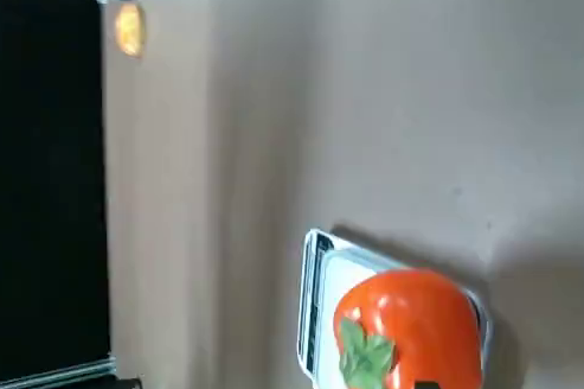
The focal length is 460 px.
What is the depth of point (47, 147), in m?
1.22
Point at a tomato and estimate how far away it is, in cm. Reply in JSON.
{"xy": [406, 321], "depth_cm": 22.8}
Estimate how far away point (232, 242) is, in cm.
62.5
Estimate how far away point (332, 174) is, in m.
0.43
